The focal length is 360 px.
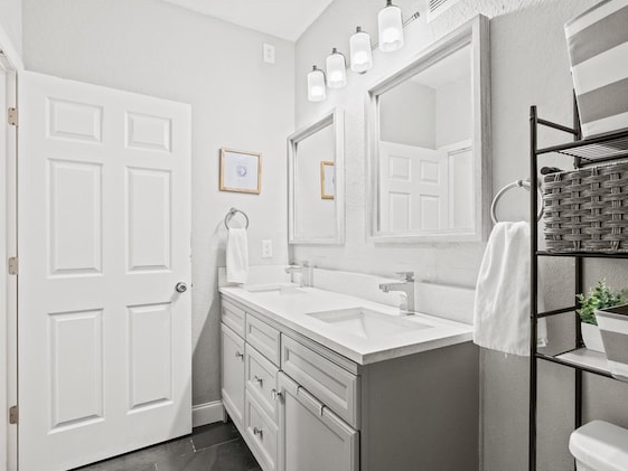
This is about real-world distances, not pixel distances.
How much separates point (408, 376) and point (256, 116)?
196cm

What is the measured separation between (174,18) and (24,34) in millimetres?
785

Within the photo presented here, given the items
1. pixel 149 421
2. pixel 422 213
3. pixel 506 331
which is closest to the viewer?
pixel 506 331

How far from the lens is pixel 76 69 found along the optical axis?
1.95 meters

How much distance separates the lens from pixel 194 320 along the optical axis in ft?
7.33

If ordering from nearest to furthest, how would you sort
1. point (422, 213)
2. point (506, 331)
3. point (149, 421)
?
point (506, 331) < point (422, 213) < point (149, 421)

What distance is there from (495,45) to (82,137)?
190cm

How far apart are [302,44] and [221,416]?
8.23ft

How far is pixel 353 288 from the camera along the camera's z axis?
1910 millimetres

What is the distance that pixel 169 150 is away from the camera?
6.76 ft

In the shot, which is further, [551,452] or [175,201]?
[175,201]

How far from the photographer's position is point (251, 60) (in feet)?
8.05

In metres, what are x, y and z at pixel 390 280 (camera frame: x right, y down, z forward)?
(0.35, 0.21, 1.68)

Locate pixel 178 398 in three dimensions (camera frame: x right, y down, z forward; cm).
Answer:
(-77, 93, 207)

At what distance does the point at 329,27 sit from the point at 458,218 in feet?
4.96

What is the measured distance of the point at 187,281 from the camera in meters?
2.11

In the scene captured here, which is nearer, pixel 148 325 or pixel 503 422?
pixel 503 422

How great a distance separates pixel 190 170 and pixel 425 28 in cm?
144

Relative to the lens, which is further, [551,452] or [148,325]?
[148,325]

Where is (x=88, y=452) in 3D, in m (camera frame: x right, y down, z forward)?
(-1.14, 1.10, 1.84)

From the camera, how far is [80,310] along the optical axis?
183 centimetres

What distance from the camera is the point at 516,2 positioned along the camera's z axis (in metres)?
1.16

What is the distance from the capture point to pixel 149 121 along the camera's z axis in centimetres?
201
